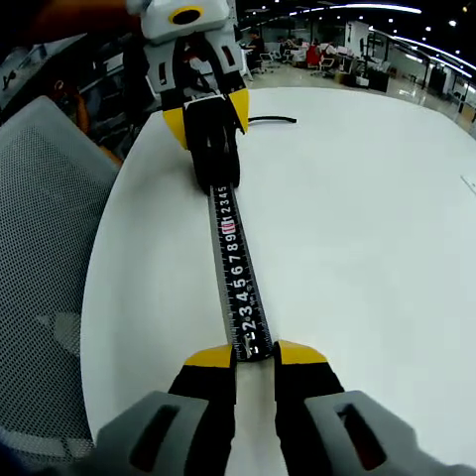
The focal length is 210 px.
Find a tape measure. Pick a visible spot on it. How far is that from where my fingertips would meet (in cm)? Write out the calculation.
Where the fingertips would meet: pixel (264, 340), depth: about 12.5 cm
Tape measure: pixel (252, 344), depth: about 11.3 cm
Forward = object depth - fingertip depth = 11.3 - 12.5 = -1.2 cm
Right of the fingertips: about -0.7 cm
Down from the fingertips: about -0.3 cm
Distance = sqrt(forward^2 + right^2 + down^2) = sqrt((-1.2)^2 + (-0.7)^2 + (-0.3)^2) = 1.4 cm
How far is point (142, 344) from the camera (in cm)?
12.7
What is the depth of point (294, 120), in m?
0.302
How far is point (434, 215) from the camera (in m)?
0.185
